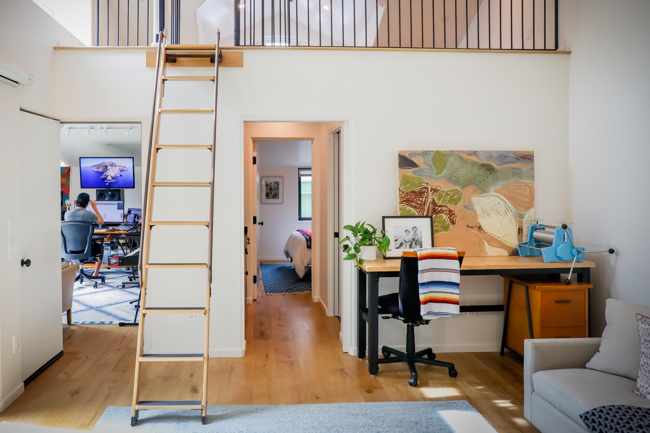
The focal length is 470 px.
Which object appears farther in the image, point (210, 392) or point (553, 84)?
point (553, 84)

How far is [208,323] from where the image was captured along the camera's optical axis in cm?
267

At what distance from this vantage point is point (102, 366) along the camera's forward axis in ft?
11.7

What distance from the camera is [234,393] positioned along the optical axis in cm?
308

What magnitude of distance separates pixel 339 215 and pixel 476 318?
1.61 meters

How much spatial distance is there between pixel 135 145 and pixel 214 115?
5.74 m

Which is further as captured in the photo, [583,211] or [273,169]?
[273,169]

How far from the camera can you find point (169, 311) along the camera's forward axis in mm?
2805

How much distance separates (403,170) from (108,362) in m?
2.77

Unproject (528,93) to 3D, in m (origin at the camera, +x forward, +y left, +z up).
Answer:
(3.93, -1.71, 1.03)

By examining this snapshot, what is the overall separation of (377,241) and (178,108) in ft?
6.28

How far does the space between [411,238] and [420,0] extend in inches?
146

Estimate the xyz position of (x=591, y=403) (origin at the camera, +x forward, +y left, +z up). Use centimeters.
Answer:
(208, -119, -83)

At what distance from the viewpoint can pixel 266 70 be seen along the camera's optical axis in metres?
3.73

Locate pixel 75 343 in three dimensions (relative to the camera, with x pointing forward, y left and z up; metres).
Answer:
(4.13, 2.19, -1.12)

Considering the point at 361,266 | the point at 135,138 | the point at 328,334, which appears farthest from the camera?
the point at 135,138

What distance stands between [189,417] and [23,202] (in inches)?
72.3

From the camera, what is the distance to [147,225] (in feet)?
9.36

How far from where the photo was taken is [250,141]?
5.45 meters

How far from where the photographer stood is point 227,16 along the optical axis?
318 inches

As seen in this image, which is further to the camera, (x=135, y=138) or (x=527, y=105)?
(x=135, y=138)

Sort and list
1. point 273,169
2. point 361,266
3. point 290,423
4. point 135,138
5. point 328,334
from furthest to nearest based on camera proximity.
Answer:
point 273,169 > point 135,138 > point 328,334 > point 361,266 > point 290,423

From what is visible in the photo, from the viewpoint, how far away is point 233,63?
145 inches
